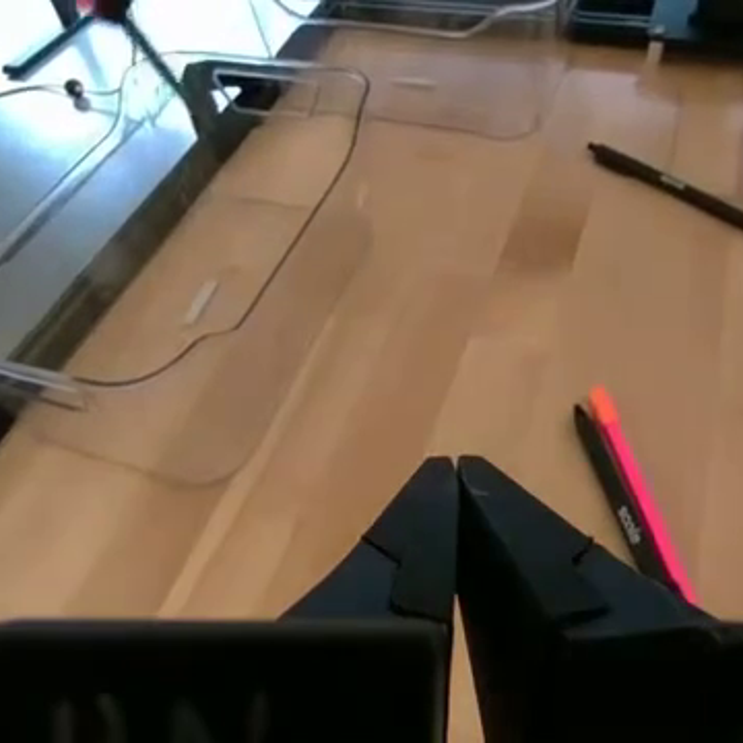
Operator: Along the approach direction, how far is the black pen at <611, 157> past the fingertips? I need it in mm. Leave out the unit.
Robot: 421
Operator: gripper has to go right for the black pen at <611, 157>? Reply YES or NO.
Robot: YES
